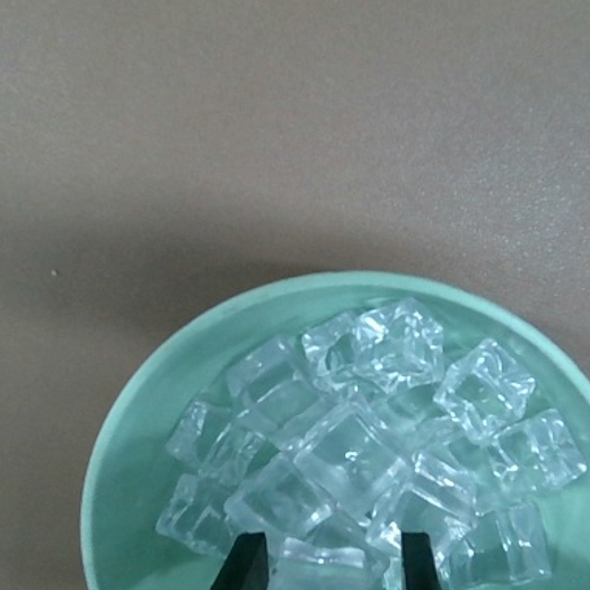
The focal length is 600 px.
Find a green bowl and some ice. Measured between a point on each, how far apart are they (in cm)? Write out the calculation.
Green bowl: at (140, 570), depth ≈ 15.7 cm
Ice: at (487, 387), depth ≈ 15.2 cm
Difference across the image ≈ 10.3 cm
Depth difference = 15.7 − 15.2 = 0.5 cm
Distance = √(difference across the image² + depth difference²) = √(10.3² + 0.5²) = 10.3 cm
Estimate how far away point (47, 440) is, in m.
0.193
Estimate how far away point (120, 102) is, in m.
0.175
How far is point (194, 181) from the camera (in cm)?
17.8
